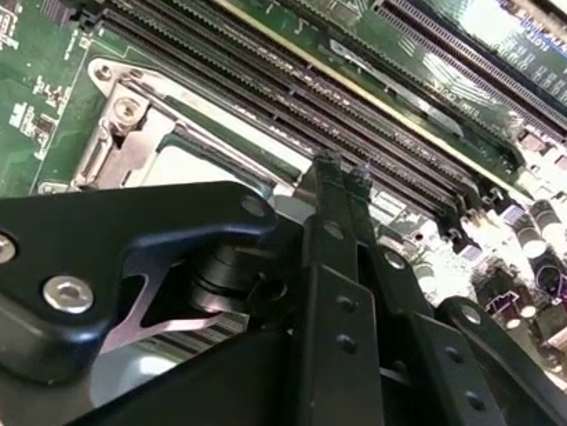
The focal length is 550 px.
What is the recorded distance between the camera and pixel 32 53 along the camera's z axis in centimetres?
17.5

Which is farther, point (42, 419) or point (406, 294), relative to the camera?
point (406, 294)

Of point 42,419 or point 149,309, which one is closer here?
point 42,419

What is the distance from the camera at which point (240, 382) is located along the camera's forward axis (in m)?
0.075

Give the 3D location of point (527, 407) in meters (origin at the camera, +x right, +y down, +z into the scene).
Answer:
(0.043, 0.035, 0.095)

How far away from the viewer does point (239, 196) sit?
114 mm

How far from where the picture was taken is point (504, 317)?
8.52 inches

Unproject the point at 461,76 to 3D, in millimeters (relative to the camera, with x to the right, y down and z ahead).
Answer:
(55, -42, 171)

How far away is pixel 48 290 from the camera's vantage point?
0.071 metres

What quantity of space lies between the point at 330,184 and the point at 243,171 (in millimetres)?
56

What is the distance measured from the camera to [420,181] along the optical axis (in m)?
0.188

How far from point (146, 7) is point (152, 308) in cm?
9.7

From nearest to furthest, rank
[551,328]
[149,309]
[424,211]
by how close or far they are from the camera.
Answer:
[149,309]
[424,211]
[551,328]

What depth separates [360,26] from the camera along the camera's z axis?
164mm

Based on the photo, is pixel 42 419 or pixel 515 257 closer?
pixel 42 419

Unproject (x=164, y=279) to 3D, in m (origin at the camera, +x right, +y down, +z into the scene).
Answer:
(-0.023, 0.013, 0.108)

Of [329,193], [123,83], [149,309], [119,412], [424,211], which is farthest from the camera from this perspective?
[424,211]

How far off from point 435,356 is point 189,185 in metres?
0.056

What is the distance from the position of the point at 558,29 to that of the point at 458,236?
0.104m

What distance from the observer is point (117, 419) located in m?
0.062

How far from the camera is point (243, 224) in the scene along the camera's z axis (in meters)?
0.106

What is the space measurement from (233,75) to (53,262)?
11.3cm
